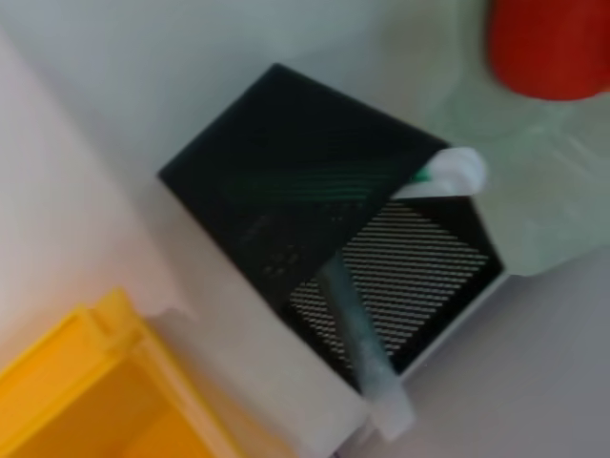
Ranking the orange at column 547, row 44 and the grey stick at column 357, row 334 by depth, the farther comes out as the orange.
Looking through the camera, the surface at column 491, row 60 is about 30 centimetres away.
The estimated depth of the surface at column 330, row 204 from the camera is 18 centimetres.
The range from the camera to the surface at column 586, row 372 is 37 centimetres.
